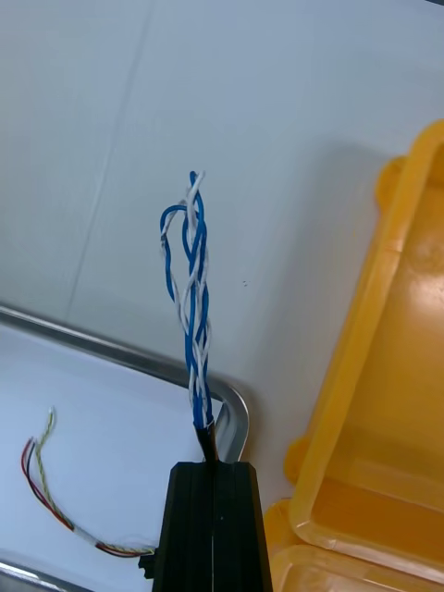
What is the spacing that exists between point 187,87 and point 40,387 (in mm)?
286

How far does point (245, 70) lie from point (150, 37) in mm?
84

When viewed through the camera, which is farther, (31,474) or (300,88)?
(31,474)

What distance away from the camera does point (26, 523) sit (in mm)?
328

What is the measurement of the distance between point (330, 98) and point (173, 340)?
0.794 feet

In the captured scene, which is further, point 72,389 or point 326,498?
point 72,389

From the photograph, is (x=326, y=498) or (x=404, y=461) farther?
(x=404, y=461)

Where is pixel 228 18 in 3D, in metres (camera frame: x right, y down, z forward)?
(0.012, -0.229, 0.297)

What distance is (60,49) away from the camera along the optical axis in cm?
30.2

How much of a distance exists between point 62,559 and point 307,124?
0.441 m

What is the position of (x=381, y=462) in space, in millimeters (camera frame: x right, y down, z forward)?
(147, 147, 317)

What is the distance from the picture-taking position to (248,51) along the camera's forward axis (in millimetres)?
299

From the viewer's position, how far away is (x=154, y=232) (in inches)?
12.20

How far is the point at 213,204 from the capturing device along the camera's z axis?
307mm

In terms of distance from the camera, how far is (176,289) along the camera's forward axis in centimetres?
31.1

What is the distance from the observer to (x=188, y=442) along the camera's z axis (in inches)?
12.55

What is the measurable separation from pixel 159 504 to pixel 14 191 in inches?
11.93

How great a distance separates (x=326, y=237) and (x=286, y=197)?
0.157ft

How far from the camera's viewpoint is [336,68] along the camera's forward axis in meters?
0.298

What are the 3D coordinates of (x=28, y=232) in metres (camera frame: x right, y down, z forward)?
(-0.160, -0.054, 0.313)

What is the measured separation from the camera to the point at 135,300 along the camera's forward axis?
1.031ft
